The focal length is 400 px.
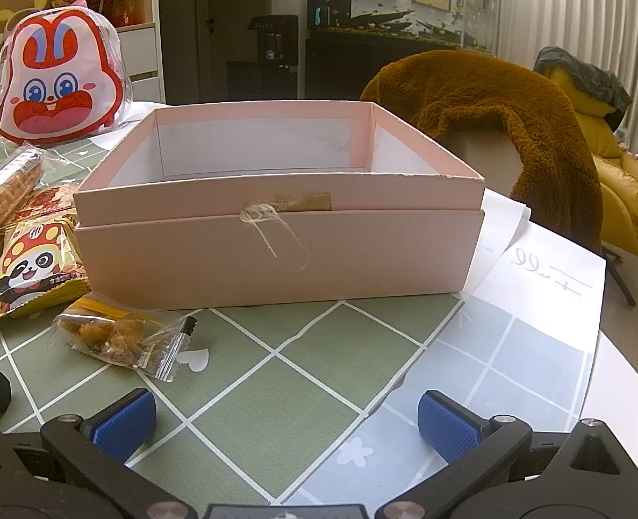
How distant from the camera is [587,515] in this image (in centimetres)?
4.4

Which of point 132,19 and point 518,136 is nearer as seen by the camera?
point 518,136

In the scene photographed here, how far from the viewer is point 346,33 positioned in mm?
1906

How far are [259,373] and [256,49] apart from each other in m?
2.583

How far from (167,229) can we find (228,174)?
0.187 m

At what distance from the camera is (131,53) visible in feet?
3.979

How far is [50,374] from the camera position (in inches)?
5.85

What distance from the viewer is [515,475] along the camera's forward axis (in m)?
0.074

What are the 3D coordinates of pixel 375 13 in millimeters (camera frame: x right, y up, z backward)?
(340, 1379, -1923)

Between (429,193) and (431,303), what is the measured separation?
60 mm

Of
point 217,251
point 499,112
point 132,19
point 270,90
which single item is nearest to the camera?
point 217,251

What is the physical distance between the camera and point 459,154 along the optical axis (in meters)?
0.635

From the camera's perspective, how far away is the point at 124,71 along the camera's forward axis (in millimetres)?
493

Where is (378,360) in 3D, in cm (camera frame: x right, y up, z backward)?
(2.7, -4.4, -17.2)

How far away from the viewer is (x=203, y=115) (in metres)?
0.321

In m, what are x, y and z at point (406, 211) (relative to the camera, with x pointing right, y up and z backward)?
(0.041, 0.023, -0.184)

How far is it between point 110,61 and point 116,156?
0.377 m

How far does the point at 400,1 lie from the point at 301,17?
574 millimetres

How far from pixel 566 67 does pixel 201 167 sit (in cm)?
182.7

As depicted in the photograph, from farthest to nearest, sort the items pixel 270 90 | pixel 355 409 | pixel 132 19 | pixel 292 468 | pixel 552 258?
pixel 270 90 > pixel 132 19 > pixel 552 258 > pixel 355 409 > pixel 292 468

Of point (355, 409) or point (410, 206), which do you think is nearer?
point (355, 409)

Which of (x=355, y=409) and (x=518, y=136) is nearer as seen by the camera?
(x=355, y=409)

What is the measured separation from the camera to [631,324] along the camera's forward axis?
4.286 ft
